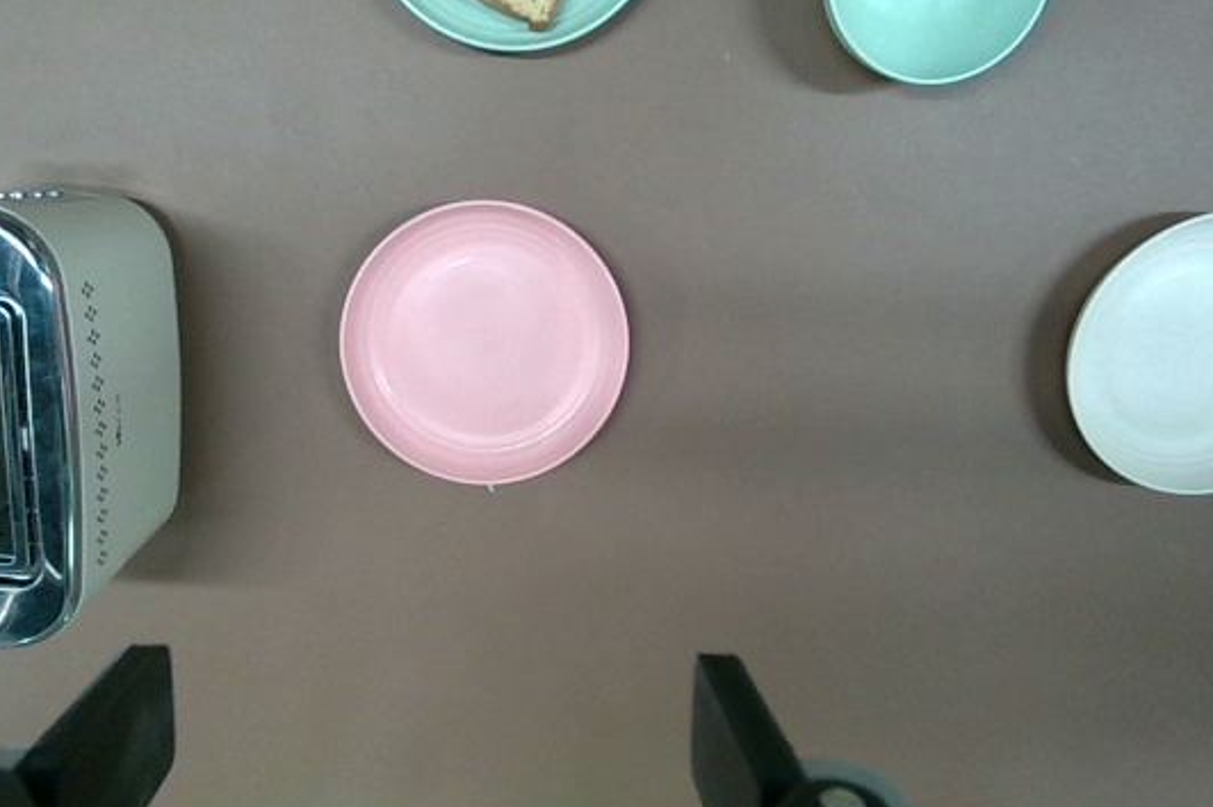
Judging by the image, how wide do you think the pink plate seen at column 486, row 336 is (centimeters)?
20.0

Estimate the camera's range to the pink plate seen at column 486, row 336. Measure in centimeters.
62.6

